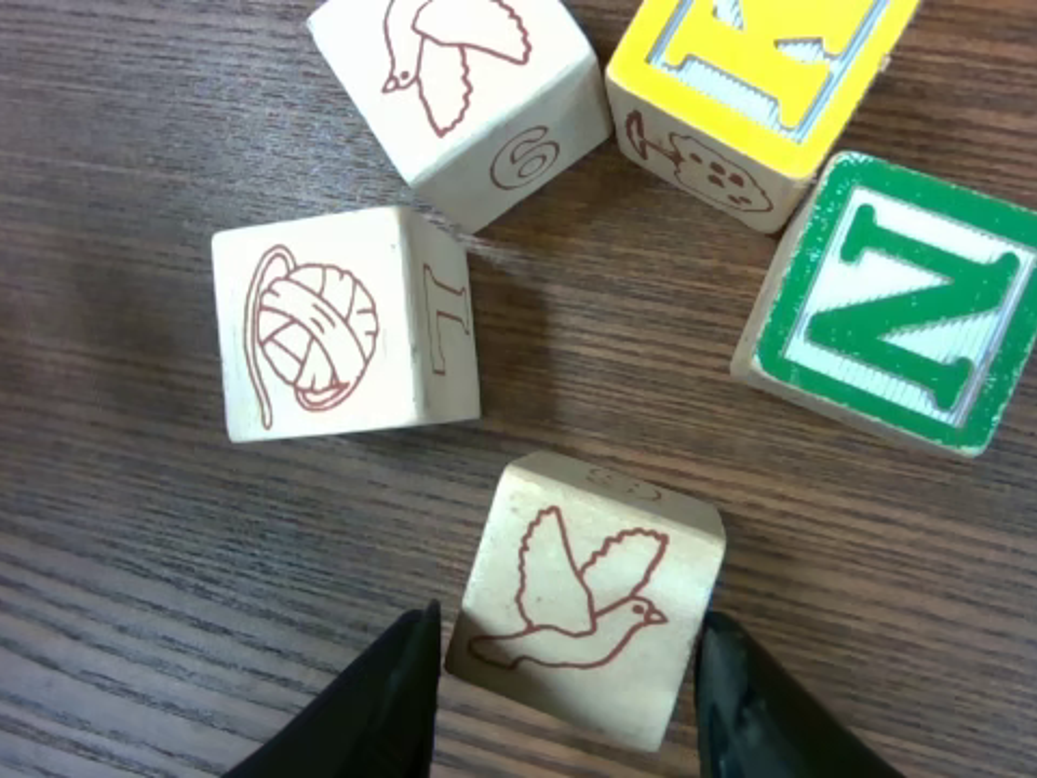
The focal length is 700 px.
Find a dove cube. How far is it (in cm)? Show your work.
Position in the image: (601, 547)
Endpoints: (475, 560), (697, 634)
Apparent span = sqrt((697 - 475)^2 + (634 - 560)^2) = 234 px
Actual span: about 3.0 cm
Depth = focal length * actual span / apparent span = 700 * 3.0 / 234 = 9.0 cm
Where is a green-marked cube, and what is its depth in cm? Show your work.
Position in the image: (917, 266)
Endpoints: (855, 421), (950, 185)
Apparent span = sqrt((950 - 855)^2 + (421 - 185)^2) = 254 px
Actual span: about 3.0 cm
Depth = focal length * actual span / apparent span = 700 * 3.0 / 254 = 8.3 cm
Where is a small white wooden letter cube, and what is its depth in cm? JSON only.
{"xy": [472, 78], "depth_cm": 9.2}
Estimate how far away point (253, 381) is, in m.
0.097
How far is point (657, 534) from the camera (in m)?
0.088
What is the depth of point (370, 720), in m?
0.065
